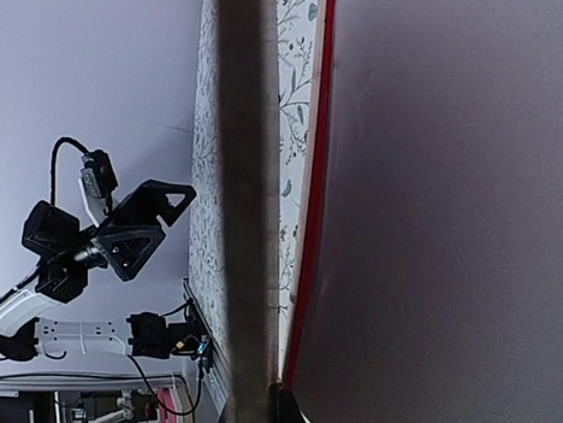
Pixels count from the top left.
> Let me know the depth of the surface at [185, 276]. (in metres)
1.02 m or so.
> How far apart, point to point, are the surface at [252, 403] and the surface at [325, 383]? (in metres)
About 0.31 m apart.
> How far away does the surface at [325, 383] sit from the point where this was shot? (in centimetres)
Roughly 34 cm.
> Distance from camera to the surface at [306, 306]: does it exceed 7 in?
Yes.
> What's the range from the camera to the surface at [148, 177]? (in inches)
Approximately 37 in.
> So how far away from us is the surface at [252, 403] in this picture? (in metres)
Roughly 0.07 m.
